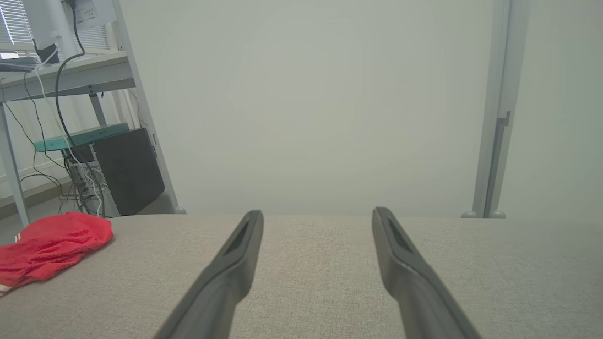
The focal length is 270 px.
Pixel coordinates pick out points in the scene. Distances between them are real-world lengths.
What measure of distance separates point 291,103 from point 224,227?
410 mm

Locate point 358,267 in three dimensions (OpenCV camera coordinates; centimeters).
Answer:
(7.2, 12.4, 33.0)

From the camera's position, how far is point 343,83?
0.711 metres

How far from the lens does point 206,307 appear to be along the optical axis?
64mm

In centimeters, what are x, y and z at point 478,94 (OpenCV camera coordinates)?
(41.4, -17.7, 62.9)

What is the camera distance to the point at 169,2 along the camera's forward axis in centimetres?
77.7

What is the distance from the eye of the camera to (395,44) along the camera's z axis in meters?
0.652

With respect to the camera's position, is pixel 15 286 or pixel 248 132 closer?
pixel 15 286

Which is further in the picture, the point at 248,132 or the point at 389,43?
the point at 248,132

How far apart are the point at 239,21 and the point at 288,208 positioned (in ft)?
1.766

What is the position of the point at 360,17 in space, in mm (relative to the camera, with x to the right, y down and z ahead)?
(138, -355, 658)

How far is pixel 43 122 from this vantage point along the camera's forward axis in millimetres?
2407

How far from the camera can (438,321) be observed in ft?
0.192

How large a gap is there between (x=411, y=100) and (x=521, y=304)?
53.0 centimetres

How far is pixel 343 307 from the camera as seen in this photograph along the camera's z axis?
0.883 feet

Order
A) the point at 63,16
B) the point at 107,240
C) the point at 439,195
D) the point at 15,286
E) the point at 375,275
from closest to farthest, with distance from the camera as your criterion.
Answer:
the point at 375,275 < the point at 15,286 < the point at 107,240 < the point at 439,195 < the point at 63,16

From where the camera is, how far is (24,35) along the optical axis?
86.15 inches

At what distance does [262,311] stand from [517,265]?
1.004 feet

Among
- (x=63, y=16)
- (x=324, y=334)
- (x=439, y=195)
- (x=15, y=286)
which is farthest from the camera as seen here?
(x=63, y=16)

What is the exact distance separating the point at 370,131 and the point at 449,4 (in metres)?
0.321

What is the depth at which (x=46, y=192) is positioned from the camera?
222.6 centimetres

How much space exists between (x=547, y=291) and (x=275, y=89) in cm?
69.9
